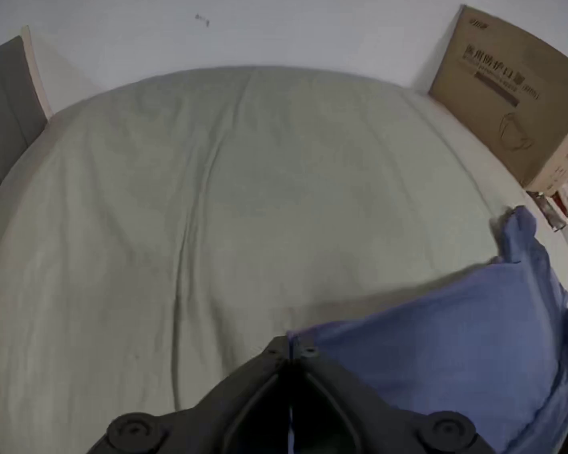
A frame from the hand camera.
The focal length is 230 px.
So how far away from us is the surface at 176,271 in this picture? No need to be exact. 19 cm
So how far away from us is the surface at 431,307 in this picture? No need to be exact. 19 cm
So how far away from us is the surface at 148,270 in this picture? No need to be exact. 19 cm
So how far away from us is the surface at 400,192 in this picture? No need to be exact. 29 cm
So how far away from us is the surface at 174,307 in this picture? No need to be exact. 17 cm
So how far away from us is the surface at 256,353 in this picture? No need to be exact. 16 cm
